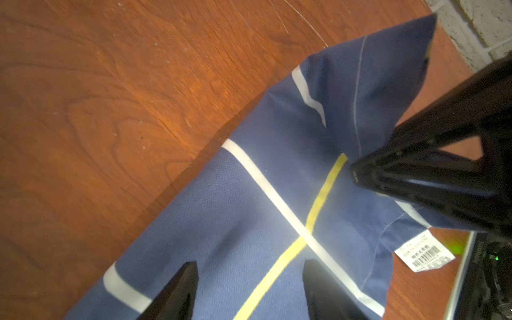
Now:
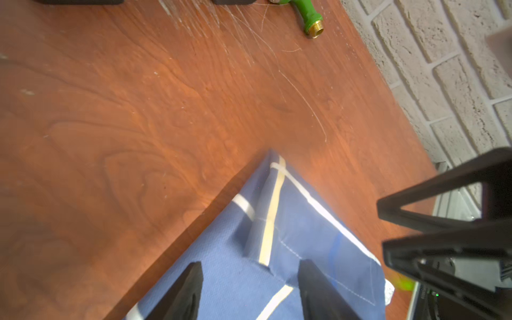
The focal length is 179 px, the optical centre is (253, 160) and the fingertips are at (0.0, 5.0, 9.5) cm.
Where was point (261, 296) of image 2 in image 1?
[265, 256]
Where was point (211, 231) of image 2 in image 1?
[197, 181]
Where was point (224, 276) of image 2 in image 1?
[216, 232]
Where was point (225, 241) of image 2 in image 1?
[213, 190]
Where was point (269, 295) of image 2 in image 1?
[275, 254]
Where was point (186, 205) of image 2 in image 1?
[170, 157]
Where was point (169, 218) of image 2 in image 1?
[150, 170]
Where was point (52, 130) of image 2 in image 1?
[5, 75]
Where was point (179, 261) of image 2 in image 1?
[162, 215]
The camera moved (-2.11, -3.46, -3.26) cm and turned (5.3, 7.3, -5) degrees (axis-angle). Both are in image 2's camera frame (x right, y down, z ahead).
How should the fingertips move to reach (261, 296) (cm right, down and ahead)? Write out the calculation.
Same point in image 1: (265, 256)
Lens distortion: small
Corrected for the turn = (265, 256) rotated by (-5.3, -7.3, 5) degrees = (233, 279)
Parallax in x = 233 − 261 = -28 px
Pixels from centre = 233 − 253 = -20 px
Depth = (focal length × move right − pixels from centre × move ahead) / parallax = (179 × (-2.11) − (-20) × (-3.26)) / (-28) = (-377.69 − 65.2) / (-28) = -442.89 / (-28) = 15.8 cm
Right of the camera ≈ 0.7 cm
Down from the camera ≈ 11.2 cm
From the fingertips = (right, down, depth) − fingertips = (0.7, 11.2, 15.8) − (0.0, 5.0, 9.5) = (0.7, 6.2, 6.3) cm
Between the fingers? no
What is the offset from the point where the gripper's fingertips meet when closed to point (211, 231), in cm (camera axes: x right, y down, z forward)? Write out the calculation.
Same point in image 1: (197, 181)
Lens distortion: small
Corrected for the turn = (197, 181) rotated by (-5.3, -7.3, 5) degrees = (167, 193)
Parallax in x = 167 − 211 = -44 px
Pixels from centre = 167 − 253 = -86 px
Depth = (focal length × move right − pixels from centre × move ahead) / parallax = (179 × (-2.11) − (-86) × (-3.26)) / (-44) = (-377.69 − 280.36) / (-44) = -658.05 / (-44) = 15.0 cm
Right of the camera ≈ -3.6 cm
Down from the camera ≈ 5.6 cm
From the fingertips = (right, down, depth) − fingertips = (-3.6, 5.6, 15.0) − (0.0, 5.0, 9.5) = (-3.6, 0.6, 5.5) cm
Between the fingers? no
